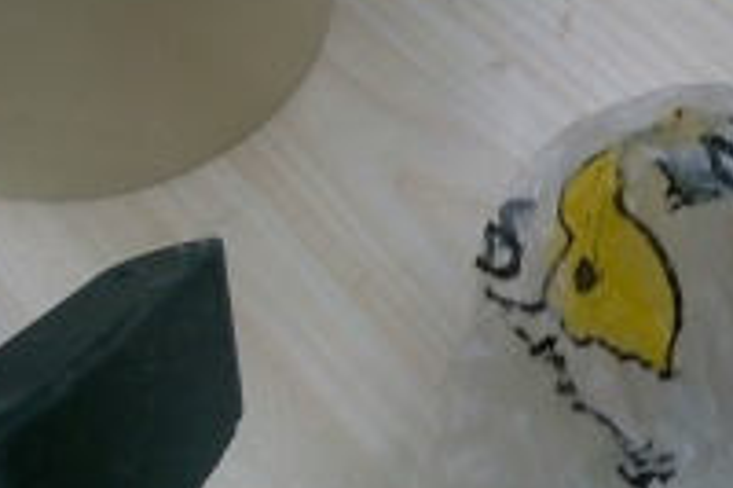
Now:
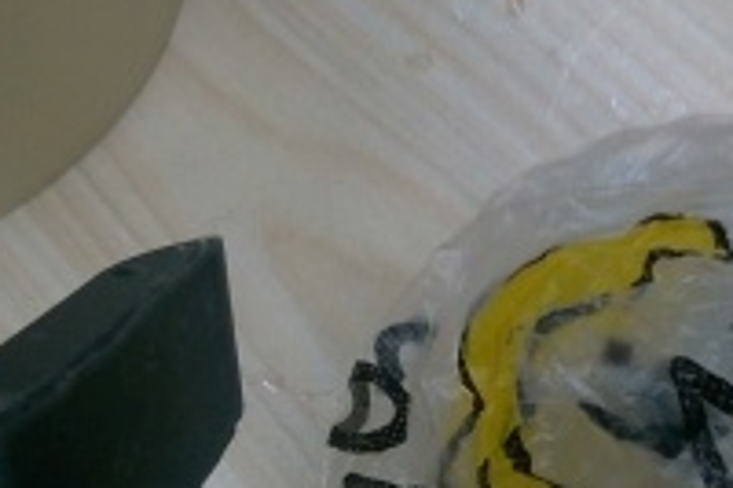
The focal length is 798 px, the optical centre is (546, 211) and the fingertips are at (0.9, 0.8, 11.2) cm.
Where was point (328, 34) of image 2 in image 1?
[433, 47]
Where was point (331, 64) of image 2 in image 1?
[436, 66]
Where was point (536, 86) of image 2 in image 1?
[579, 82]
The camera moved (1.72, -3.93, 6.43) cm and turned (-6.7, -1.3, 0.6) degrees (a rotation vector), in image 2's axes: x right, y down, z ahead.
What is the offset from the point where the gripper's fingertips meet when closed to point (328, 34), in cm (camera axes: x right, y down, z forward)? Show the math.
In image 1: (433, 47)
Lens distortion: small
Without the rotation = (433, 47) rotated by (6.7, 1.3, -0.6) degrees = (446, -51)
Shift in x = 446 - 328 = 118 px
Pixels from centre = 446 - 546 = -100 px
Depth = (focal length · move right - pixels from centre · move ahead) / shift = (798 · 1.72 - (-100) · 6.43) / 118 = (1372.56 - (-643)) / 118 = 2015.56 / 118 = 17.1 cm
Right of the camera = (x - centre x) · depth / focal length = (328 - 546) · 17.1 / 798 = -4.7 cm
Down from the camera = (y - centre y) · depth / focal length = (34 - 211) · 17.1 / 798 = -3.8 cm
Offset = (right, down, depth) - fingertips = (-4.7, -3.8, 17.1) - (0.9, 0.8, 11.2) = (-5.6, -4.6, 5.9) cm
Would closing now pinch that exact spot? no
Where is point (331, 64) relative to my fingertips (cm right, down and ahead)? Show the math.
In image 1: (436, 66)
Lens distortion: small
Without the rotation = (436, 66) rotated by (6.7, 1.3, -0.6) degrees = (449, -31)
Shift in x = 449 - 331 = 118 px
Pixels from centre = 449 - 546 = -97 px
Depth = (focal length · move right - pixels from centre · move ahead) / shift = (798 · 1.72 - (-97) · 6.43) / 118 = (1372.56 - (-623.71)) / 118 = 1996.27 / 118 = 16.9 cm
Right of the camera = (x - centre x) · depth / focal length = (331 - 546) · 16.9 / 798 = -4.6 cm
Down from the camera = (y - centre y) · depth / focal length = (64 - 211) · 16.9 / 798 = -3.1 cm
Offset = (right, down, depth) - fingertips = (-4.6, -3.1, 16.9) - (0.9, 0.8, 11.2) = (-5.5, -3.9, 5.7) cm
Would closing now pinch that exact spot? no
